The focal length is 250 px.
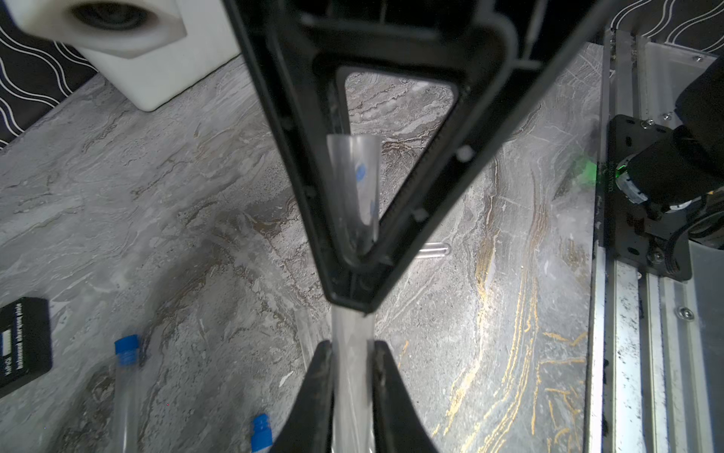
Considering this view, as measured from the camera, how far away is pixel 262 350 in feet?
0.764

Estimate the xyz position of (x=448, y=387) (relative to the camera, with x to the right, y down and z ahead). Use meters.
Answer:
(0.079, 0.142, 0.221)

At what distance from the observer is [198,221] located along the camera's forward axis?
0.942ft

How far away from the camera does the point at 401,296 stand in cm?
25.2

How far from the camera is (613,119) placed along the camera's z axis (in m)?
0.341

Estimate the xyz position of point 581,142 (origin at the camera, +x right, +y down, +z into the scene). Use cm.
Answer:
(29.4, -8.7, 33.2)

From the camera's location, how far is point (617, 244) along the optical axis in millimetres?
265

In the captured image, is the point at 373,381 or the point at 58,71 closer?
the point at 373,381

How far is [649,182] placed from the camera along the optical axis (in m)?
0.274

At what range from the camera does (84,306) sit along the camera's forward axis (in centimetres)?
25.0

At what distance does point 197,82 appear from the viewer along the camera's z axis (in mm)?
382

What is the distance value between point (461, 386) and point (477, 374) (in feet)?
0.058

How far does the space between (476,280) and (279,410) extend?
0.701 feet

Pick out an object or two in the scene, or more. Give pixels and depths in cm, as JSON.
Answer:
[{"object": "blue stopper", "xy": [127, 348], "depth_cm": 22.2}]

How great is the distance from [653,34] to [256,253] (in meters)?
0.693

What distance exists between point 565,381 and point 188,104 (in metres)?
0.532

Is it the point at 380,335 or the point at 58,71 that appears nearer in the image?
the point at 380,335

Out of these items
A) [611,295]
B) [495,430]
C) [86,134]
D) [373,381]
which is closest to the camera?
[373,381]
